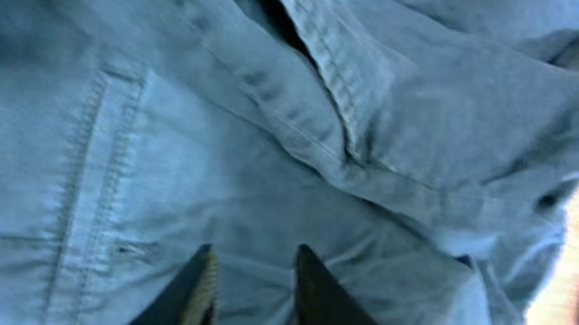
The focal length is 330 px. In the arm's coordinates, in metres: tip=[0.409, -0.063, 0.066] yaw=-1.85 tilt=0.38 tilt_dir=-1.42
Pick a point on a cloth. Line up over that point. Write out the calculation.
Cloth: pixel (261, 108)
Spot straight below the gripper: (214, 188)
Offset right in the image ≈ 0.021 m
Offset up in the image ≈ 0.034 m
Image right, in the arm's axes = (cos(yaw), sin(yaw)) = (cos(-1.85), sin(-1.85)) = (-0.276, -0.961)
Image up, in the arm's axes = (-sin(yaw), cos(yaw)) = (0.961, -0.276)
Move = offset right * image right + offset up * image up = 0.021 * (-0.276, -0.961) + 0.034 * (0.961, -0.276) = (0.027, -0.030) m
Goal = tip + move = (0.409, -0.063) + (0.027, -0.030) = (0.436, -0.093) m
Length of the move = sqrt(0.027^2 + (-0.030)^2) = 0.040 m
Lined up before the move (within 0.02 m)? 0.040 >= 0.02, so no
